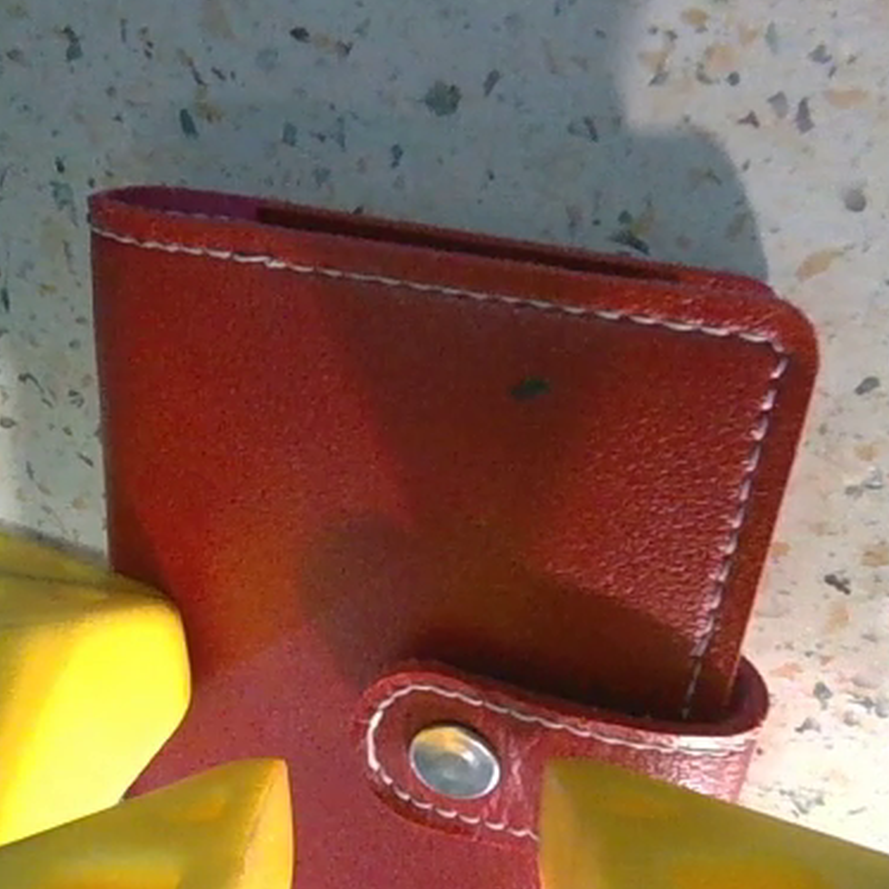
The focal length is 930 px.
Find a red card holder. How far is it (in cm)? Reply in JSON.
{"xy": [440, 481], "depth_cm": 9.3}
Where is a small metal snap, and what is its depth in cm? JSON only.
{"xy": [452, 759], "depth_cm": 9.9}
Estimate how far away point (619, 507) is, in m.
0.087
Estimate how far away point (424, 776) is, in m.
0.101
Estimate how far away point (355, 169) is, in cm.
10.3
